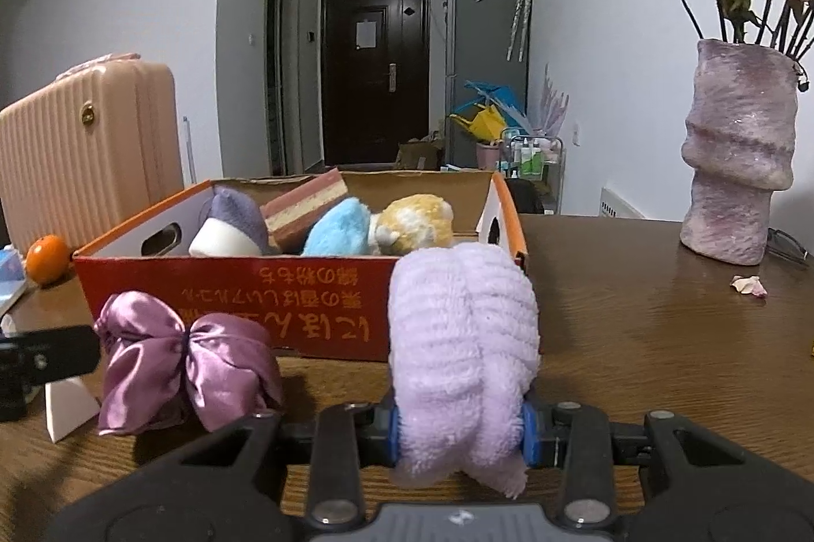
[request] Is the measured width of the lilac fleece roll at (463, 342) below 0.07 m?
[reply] yep
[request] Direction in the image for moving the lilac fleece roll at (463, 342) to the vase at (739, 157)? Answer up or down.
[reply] up
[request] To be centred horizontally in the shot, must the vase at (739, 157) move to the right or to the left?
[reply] left
